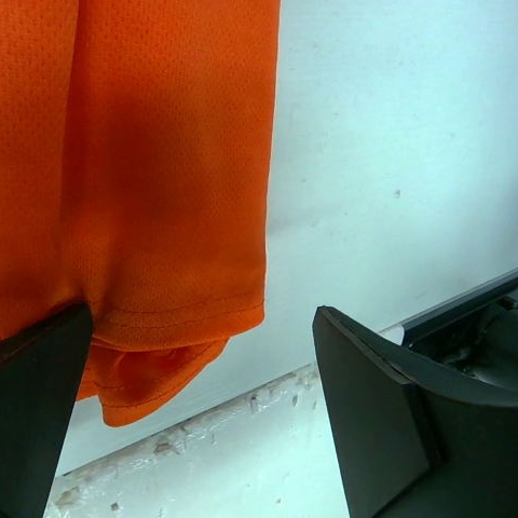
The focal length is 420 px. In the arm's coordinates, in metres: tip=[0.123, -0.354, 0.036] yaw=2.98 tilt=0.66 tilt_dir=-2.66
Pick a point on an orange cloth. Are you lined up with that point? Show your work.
Orange cloth: at (71, 148)
Going straight down, the gripper lands at: (199, 313)
Offset right in the picture ≈ -0.032 m
Offset up in the picture ≈ 0.059 m
Picture right, in the arm's axes = (cos(yaw), sin(yaw)) = (cos(2.98), sin(2.98)) = (-0.987, 0.161)
Picture up, in the arm's axes = (-sin(yaw), cos(yaw)) = (-0.161, -0.987)
Move = offset right × picture right + offset up × picture up = -0.032 × (-0.987, 0.161) + 0.059 × (-0.161, -0.987) = (0.022, -0.063) m
Target = tip + move = (0.123, -0.354) + (0.022, -0.063) = (0.145, -0.417) m
Distance to move = √(0.022² + (-0.063)²) = 0.067 m
Lined up (within 0.02 m)? 0.067 ≥ 0.02, so no
